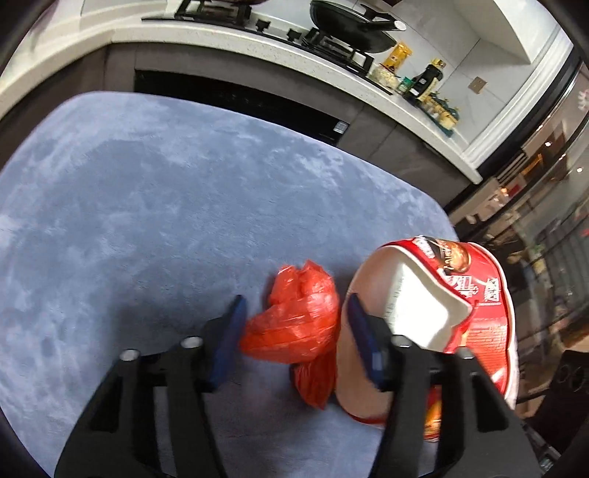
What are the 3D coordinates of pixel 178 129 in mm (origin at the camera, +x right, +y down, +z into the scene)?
(-117, -109, 187)

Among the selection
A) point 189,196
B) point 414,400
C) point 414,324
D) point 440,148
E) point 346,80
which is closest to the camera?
point 414,400

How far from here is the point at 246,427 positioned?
0.302ft

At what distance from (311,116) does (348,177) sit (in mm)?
345

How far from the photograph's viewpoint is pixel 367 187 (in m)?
0.276

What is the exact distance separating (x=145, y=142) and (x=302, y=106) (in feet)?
1.429

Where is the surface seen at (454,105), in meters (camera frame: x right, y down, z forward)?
(0.804, -0.672, 0.785)

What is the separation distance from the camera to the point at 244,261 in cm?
14.9

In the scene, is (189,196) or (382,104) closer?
(189,196)

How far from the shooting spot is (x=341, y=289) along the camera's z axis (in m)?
0.173

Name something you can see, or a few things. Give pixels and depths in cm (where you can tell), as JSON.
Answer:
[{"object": "white kitchen counter", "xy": [257, 40]}, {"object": "crumpled red plastic bag", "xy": [298, 327], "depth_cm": 10.2}, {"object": "black wok", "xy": [350, 33]}, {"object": "blue-grey tablecloth", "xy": [147, 220], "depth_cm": 13.1}, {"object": "dark glass wall", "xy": [533, 220]}]

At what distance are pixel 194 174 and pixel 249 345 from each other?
13.9 cm

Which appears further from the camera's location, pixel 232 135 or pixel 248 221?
pixel 232 135

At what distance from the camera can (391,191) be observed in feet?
1.001

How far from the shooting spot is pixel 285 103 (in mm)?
482

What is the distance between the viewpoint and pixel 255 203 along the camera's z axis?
0.592 ft

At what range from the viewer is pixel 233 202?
0.561 feet

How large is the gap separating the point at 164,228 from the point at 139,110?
0.167 meters
